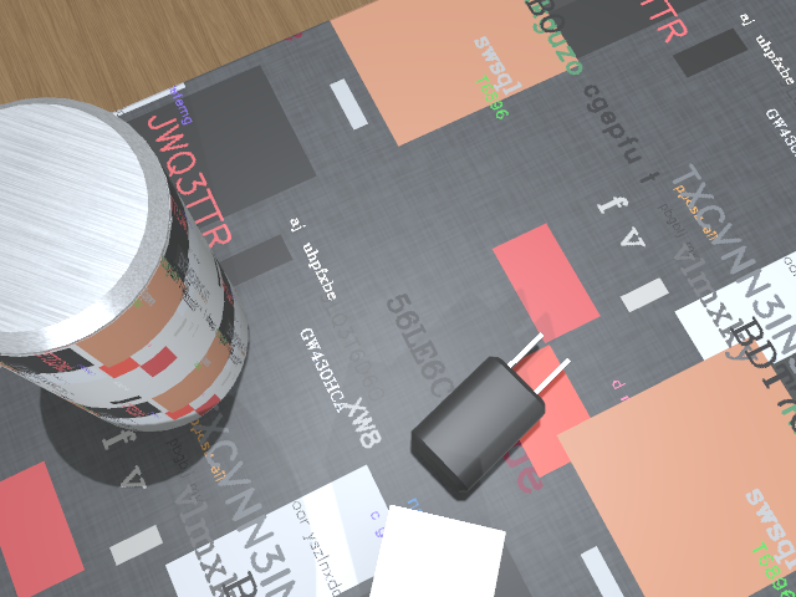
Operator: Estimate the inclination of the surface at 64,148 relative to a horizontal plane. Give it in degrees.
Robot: ~0°
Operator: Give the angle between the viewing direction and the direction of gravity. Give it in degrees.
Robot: ~17°
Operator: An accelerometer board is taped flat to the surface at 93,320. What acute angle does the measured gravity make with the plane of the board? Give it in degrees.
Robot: ~45°
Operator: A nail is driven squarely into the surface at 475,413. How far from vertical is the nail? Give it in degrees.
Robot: ~0°
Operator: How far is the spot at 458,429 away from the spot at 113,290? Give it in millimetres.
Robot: ~133 mm
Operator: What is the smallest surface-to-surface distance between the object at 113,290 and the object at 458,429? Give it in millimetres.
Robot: ~65 mm
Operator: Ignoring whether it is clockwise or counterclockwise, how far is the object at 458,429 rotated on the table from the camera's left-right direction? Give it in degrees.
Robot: ~44°
